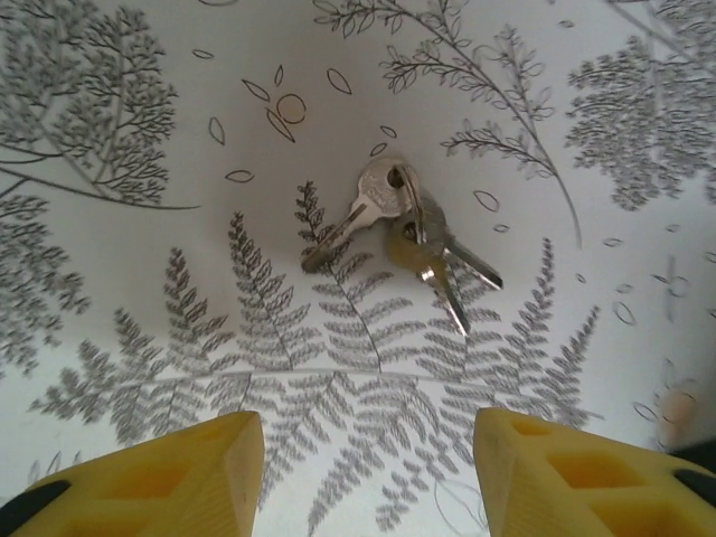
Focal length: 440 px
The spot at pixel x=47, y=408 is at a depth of 11.1 cm.
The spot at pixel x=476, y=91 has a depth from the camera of 11.9 cm.
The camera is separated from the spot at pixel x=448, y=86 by 11.8 cm.
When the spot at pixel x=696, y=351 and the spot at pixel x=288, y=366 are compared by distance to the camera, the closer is the spot at pixel x=288, y=366.
